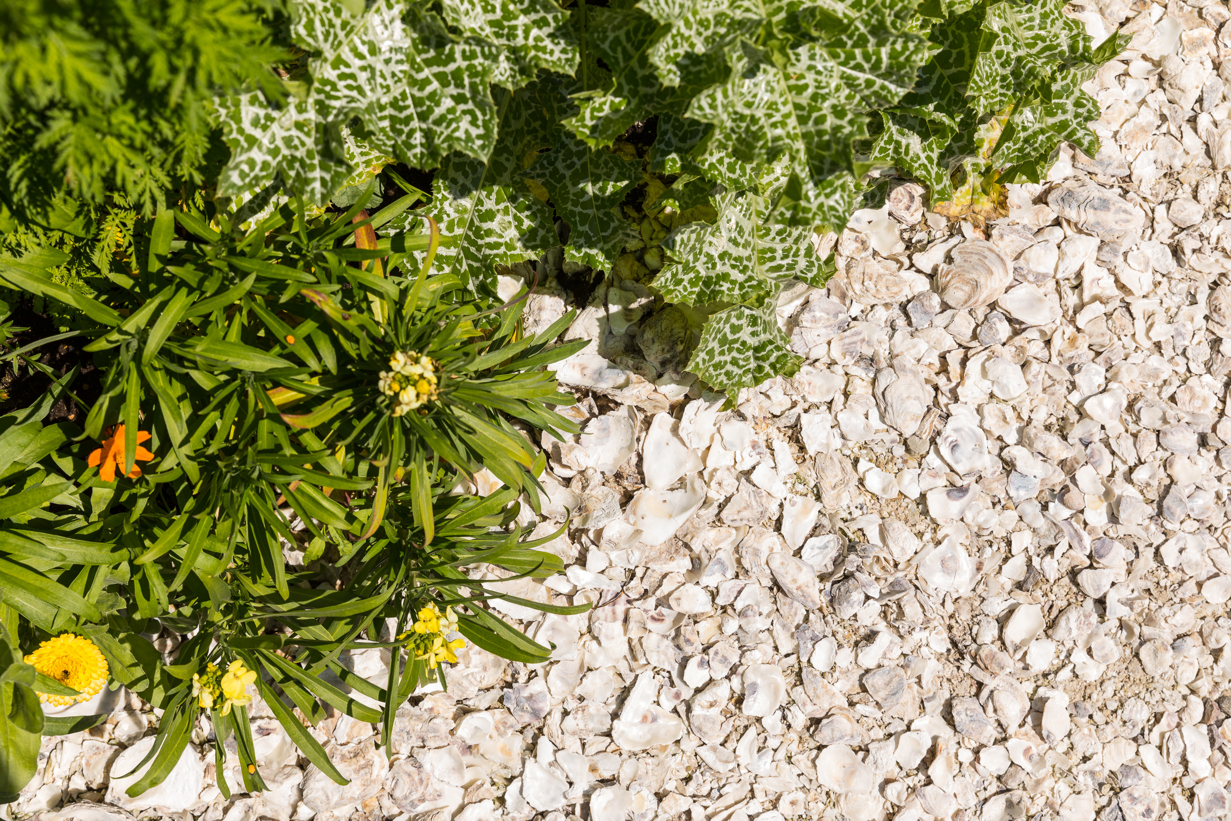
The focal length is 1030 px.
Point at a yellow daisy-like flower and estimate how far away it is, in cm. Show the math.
Location: (70, 667)
Edge pixels: (36, 650), (102, 684)
Size in pixels = √((102 − 36)² + (684 − 650)²) = 74 px
True size ≈ 4.7 cm
Distance from the camera = focal length × true size / size in pixels = 1030 × 4.7 / 74 = 65.4 cm
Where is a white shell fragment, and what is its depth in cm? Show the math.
Location: (974, 275)
Edge pixels: (941, 298), (1003, 254)
Size in pixels = √((1003 − 941)² + (298 − 254)²) = 76 px
True size ≈ 6.1 cm
Distance from the camera = focal length × true size / size in pixels = 1030 × 6.1 / 76 = 82.7 cm
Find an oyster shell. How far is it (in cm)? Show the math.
Location: (1096, 211)
Edge pixels: (1048, 195), (1140, 225)
Size in pixels = √((1140 − 1048)² + (225 − 195)²) = 97 px
True size ≈ 7.9 cm
Distance from the camera = focal length × true size / size in pixels = 1030 × 7.9 / 97 = 83.9 cm
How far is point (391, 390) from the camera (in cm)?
63.1
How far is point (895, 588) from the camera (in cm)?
81.4
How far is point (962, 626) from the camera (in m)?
0.816
